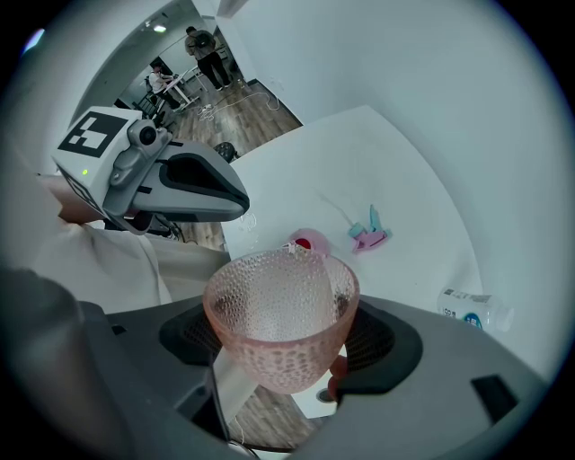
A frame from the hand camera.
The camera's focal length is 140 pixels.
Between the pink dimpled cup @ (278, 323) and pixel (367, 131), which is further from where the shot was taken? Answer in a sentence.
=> Seen from the camera, of pixel (367, 131) and the pink dimpled cup @ (278, 323) the further one is pixel (367, 131).
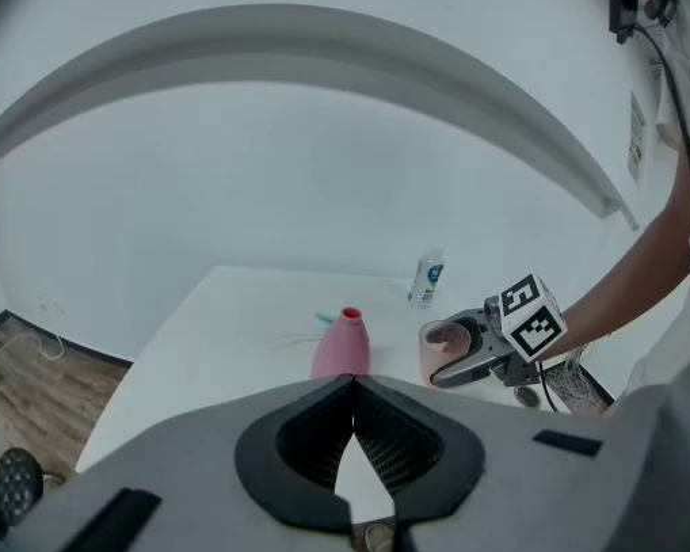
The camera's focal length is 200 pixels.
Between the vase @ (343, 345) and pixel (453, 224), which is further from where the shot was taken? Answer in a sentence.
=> Seen from the camera, of pixel (453, 224) and the vase @ (343, 345) the further one is pixel (453, 224).
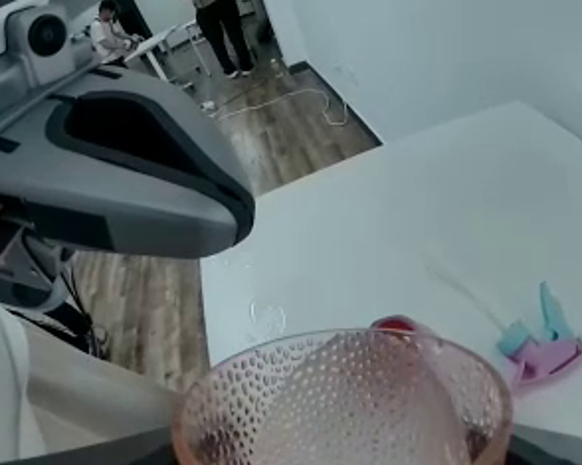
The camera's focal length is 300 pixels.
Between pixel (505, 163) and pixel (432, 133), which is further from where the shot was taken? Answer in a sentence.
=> Seen from the camera, of pixel (432, 133) and pixel (505, 163) the further one is pixel (432, 133).
